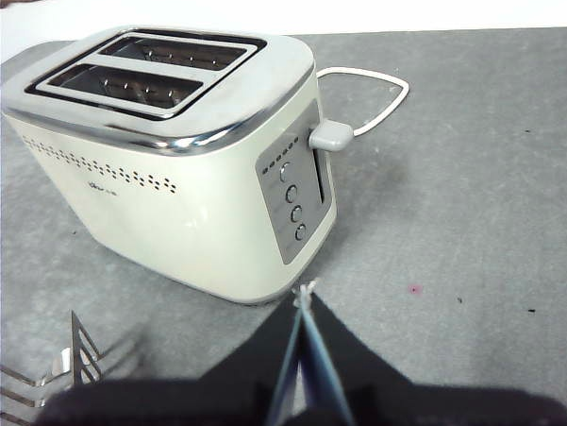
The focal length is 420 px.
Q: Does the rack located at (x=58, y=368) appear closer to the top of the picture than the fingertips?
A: no
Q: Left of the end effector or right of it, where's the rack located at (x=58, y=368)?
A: left
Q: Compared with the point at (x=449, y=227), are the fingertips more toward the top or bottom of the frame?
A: bottom
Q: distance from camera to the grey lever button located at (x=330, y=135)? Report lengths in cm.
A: around 31.1 cm
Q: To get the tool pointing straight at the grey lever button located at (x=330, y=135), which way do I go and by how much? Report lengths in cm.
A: 1.6 cm right; 1.5 cm up
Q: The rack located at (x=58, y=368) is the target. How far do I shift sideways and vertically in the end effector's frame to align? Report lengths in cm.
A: 20.7 cm left; 17.2 cm down
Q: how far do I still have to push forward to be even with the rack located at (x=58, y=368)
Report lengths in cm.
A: around 16.8 cm
